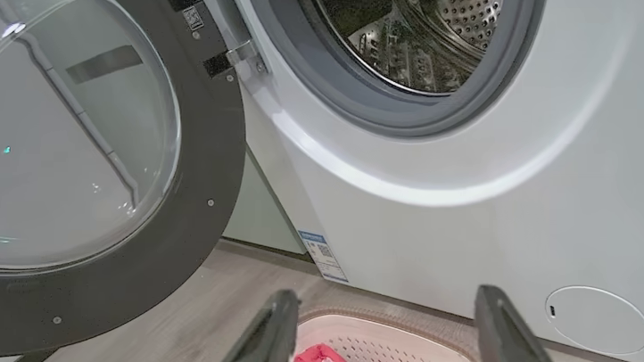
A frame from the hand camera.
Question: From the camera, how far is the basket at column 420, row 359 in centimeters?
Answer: 46.9 centimeters.

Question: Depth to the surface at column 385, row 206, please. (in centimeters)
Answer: 55.9 centimeters.

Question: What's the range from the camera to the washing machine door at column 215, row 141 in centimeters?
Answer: 55.5 centimeters.

